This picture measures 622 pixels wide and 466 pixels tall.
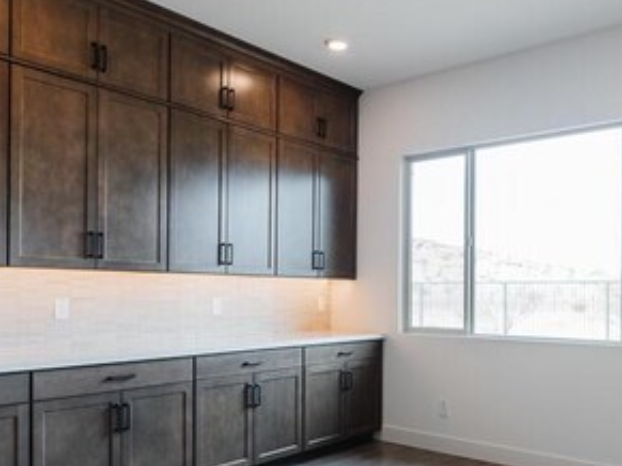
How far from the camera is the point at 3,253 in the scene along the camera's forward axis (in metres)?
3.25

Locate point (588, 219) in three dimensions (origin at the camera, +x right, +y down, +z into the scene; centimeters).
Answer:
(186, -9, 390)

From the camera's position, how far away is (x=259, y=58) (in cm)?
455

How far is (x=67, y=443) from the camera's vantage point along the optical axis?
3111 mm

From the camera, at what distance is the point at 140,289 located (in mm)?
4140

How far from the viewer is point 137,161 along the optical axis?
3827 mm

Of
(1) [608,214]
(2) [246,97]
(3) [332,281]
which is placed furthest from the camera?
(3) [332,281]

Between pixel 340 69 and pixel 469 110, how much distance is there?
104 centimetres

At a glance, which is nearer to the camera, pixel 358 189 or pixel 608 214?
pixel 608 214

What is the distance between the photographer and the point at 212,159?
4.23 meters

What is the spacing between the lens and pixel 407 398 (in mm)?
4704

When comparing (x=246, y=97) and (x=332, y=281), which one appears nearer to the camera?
(x=246, y=97)

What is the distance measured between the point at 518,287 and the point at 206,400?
226cm

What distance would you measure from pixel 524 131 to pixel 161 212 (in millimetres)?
2469

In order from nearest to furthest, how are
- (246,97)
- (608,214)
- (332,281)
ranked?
(608,214) → (246,97) → (332,281)

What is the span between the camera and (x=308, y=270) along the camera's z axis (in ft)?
15.7

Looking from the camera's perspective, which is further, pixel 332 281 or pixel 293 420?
pixel 332 281

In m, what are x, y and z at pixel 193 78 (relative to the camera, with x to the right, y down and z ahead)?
(-0.72, -0.97, 4.16)

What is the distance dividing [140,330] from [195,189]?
3.22 feet

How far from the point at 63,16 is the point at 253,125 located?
4.41 feet

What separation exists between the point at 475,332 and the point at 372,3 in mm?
2361

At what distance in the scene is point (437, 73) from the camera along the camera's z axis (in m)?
4.77

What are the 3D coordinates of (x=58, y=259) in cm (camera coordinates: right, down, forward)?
(-130, 16, 345)
